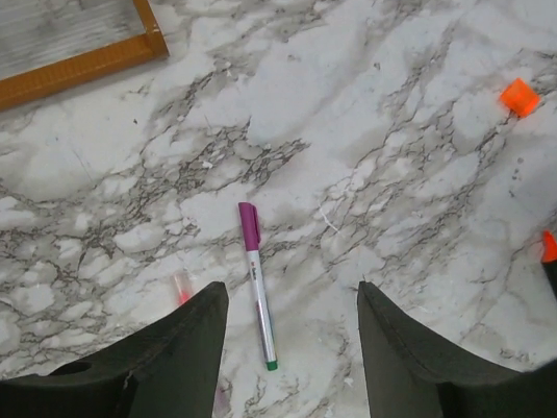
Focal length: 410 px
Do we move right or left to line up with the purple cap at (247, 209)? left
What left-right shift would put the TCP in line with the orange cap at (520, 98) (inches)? 8.1 in to the right
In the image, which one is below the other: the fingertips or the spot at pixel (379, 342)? the spot at pixel (379, 342)
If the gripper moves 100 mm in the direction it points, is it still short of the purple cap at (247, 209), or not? yes
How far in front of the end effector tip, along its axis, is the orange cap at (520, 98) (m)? 0.270 m
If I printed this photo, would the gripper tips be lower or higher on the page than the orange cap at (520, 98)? lower
